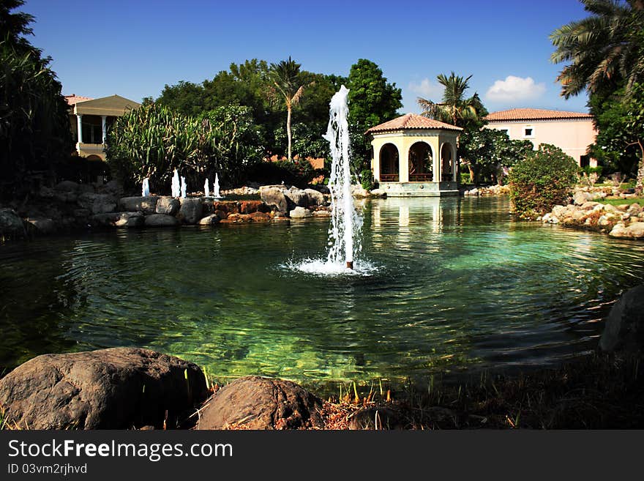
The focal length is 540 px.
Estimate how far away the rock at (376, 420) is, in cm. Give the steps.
Opposite edges: (350, 418), (403, 418)
True size ≈ 32.8 cm
Size in the image = 403 - 350 = 53 px
Depth = focal length · true size / size in the image = 540 · 32.8 / 53 = 334.2 cm
